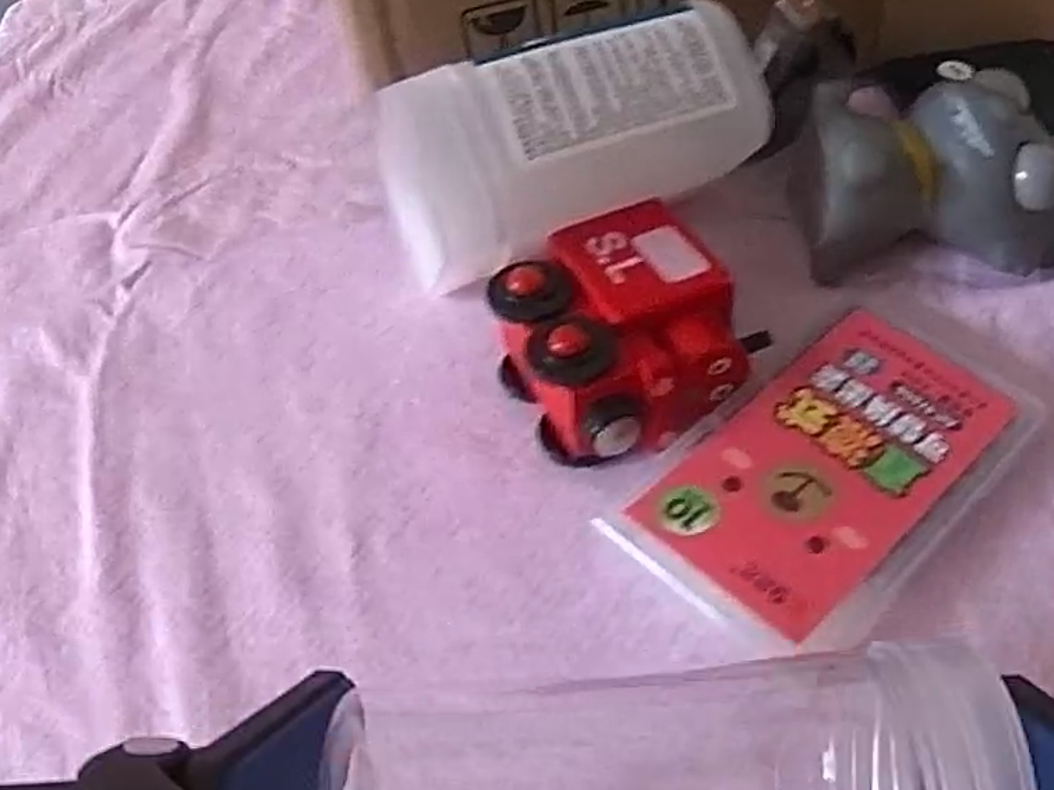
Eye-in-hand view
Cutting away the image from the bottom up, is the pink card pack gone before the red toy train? yes
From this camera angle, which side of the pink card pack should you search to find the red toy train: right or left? left
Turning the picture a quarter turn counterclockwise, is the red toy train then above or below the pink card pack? below
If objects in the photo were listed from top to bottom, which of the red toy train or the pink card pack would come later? the pink card pack
